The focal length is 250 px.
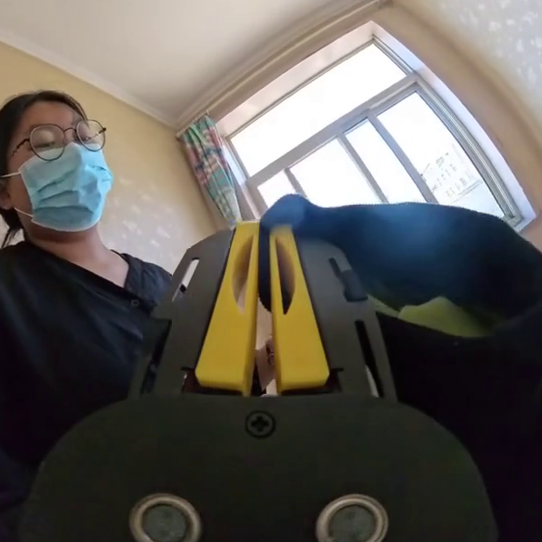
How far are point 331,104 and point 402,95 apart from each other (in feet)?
2.192

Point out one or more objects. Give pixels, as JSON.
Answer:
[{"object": "sweater", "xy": [441, 274]}]

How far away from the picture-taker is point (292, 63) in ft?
5.781

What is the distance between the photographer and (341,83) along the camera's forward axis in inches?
75.08

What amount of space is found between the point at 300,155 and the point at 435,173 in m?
1.191

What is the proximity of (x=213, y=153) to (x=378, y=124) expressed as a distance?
1.472m

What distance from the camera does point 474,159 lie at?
155.1cm

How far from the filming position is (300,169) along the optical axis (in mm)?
2170

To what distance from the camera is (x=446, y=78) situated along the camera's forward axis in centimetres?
134.0

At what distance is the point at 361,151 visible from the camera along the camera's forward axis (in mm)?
1935

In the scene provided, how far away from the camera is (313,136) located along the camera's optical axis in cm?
205.1

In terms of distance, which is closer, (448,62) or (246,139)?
(448,62)

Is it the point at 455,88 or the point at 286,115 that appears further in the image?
the point at 286,115

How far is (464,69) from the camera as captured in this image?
1.256 meters

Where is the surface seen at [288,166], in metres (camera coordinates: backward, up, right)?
(-2.179, 0.945, 0.170)

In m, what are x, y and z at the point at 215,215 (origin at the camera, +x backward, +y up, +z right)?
(-2.195, 0.495, -0.503)

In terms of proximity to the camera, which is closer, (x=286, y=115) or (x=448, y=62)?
(x=448, y=62)

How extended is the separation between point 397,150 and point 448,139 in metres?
0.480
